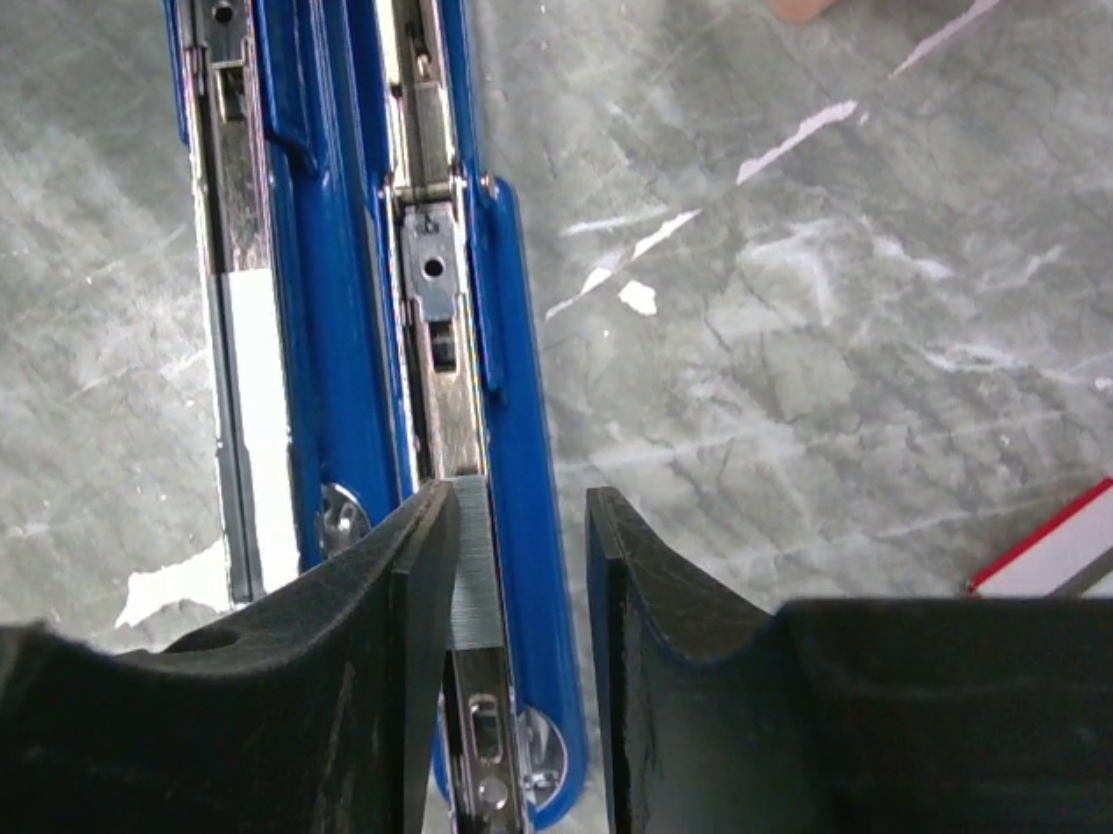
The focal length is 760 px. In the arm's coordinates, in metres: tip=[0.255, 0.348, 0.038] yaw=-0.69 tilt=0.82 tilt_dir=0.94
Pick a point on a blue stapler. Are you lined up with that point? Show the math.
Blue stapler: pixel (359, 227)
Where the gripper would land if lowered vertically: (534, 486)
Error right in the image: about -0.040 m
Error up in the image: about 0.059 m
Image right, in the arm's axes = (cos(yaw), sin(yaw)) = (cos(-0.69), sin(-0.69)) = (0.771, -0.637)
Image up, in the arm's axes = (-sin(yaw), cos(yaw)) = (0.637, 0.771)
Move = error right * image right + error up * image up = -0.040 * (0.771, -0.637) + 0.059 * (0.637, 0.771) = (0.007, 0.071) m
Goal = tip + move = (0.255, 0.348) + (0.007, 0.071) = (0.262, 0.419) m
Distance to move = sqrt(0.007^2 + 0.071^2) = 0.071 m
Lined up (within 0.02 m)? 0.071 >= 0.02, so no
